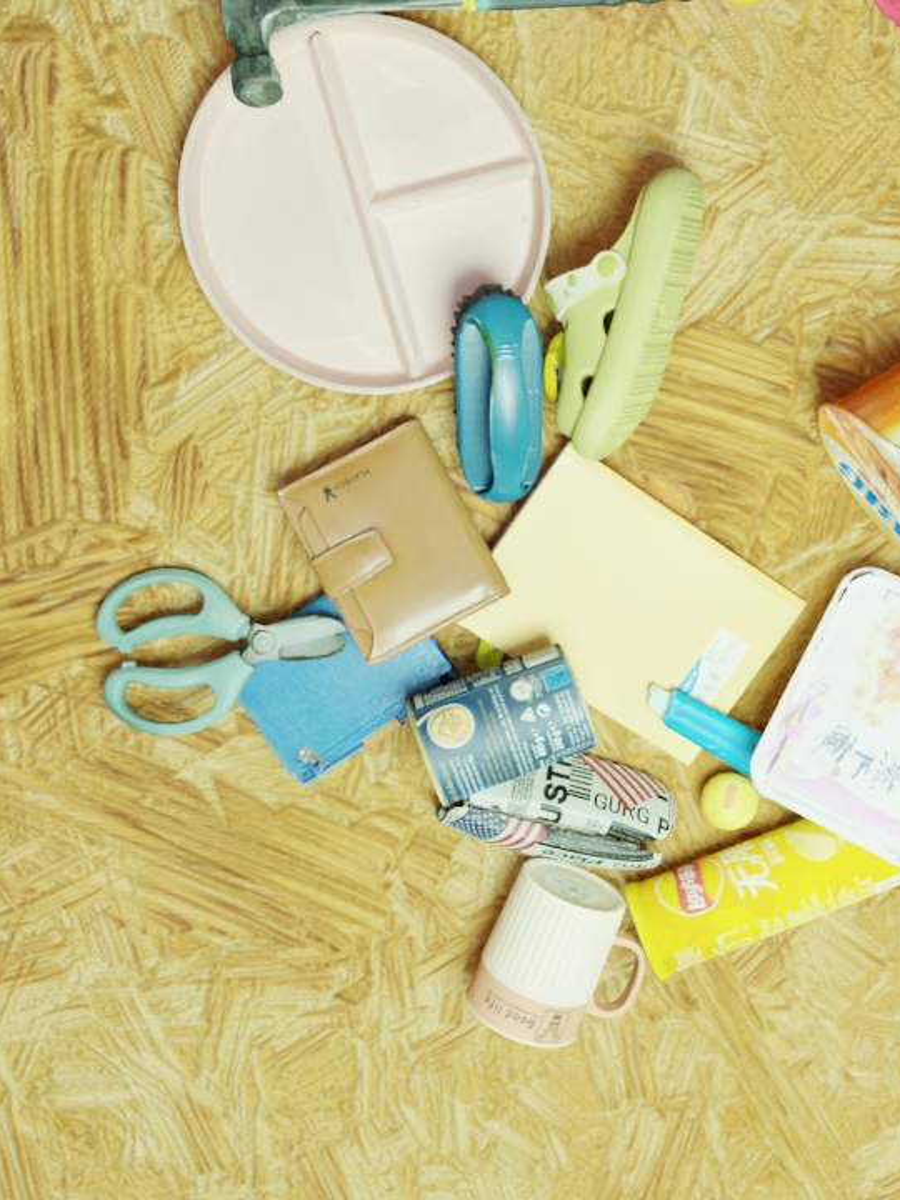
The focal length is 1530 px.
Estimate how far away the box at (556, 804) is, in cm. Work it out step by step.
Edges: (437, 815), (661, 854)
Physical size parallel to the image plane ≈ 15.8 cm
Apparent size = √((661 - 437)² + (854 - 815)²) = 227 px
Distance = focal length · physical size / apparent size = 1530 · 15.8 / 227 = 106.5 cm
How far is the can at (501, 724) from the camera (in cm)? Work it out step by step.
Edges: (422, 753), (580, 694)
Physical size parallel to the image plane ≈ 11.1 cm
Apparent size = √((580 - 422)² + (753 - 694)²) = 169 px
Distance = focal length · physical size / apparent size = 1530 · 11.1 / 169 = 100.5 cm
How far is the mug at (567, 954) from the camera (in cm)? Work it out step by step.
Edges: (602, 877), (525, 1045)
Physical size parallel to the image plane ≈ 13.0 cm
Apparent size = √((602 - 525)² + (1045 - 877)²) = 185 px
Distance = focal length · physical size / apparent size = 1530 · 13.0 / 185 = 107.5 cm
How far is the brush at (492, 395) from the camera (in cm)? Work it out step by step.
Edges: (496, 285), (496, 502)
Physical size parallel to the image plane ≈ 13.7 cm
Apparent size = 502 - 285 = 217 px
Distance = focal length · physical size / apparent size = 1530 · 13.7 / 217 = 96.6 cm
